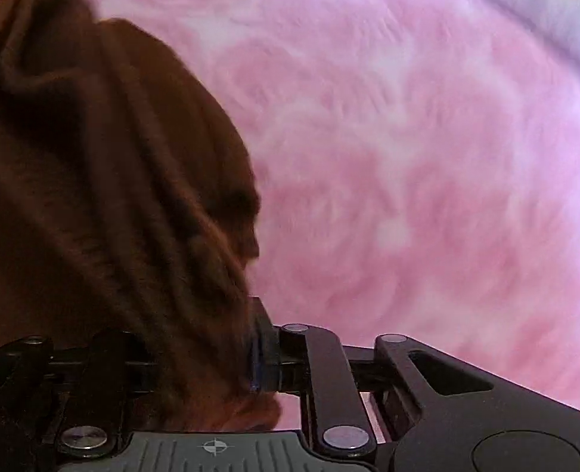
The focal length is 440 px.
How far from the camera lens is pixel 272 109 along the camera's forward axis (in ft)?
0.956

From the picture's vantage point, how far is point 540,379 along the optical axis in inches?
8.97

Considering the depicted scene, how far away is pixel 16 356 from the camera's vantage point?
0.072 meters

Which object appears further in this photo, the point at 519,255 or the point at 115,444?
the point at 519,255

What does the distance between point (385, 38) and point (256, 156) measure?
8.29 inches

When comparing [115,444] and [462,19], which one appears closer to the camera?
[115,444]

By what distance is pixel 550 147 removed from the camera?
36.0 cm

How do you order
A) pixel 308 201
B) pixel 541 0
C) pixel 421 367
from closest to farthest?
pixel 421 367 < pixel 308 201 < pixel 541 0

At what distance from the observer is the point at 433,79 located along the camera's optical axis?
0.363 metres

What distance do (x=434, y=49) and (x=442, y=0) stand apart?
5.18 inches

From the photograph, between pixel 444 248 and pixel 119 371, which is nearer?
pixel 119 371

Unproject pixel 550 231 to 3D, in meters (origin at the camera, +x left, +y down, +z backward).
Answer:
(-0.202, 0.001, -0.298)

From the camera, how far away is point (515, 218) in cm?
29.5

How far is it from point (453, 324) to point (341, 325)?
6.9cm

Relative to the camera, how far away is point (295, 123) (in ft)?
0.952

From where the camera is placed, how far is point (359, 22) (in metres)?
0.384

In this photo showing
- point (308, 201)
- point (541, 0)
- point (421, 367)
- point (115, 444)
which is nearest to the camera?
point (115, 444)

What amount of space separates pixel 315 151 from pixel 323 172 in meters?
0.017

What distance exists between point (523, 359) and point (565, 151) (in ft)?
0.780

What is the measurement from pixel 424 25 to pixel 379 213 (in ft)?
0.888

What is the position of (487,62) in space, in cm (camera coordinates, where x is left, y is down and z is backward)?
(-21.5, -17.4, -40.9)

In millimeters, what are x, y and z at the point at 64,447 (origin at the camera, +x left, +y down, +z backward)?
(30, 31, -52)

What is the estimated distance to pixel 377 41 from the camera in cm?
37.3
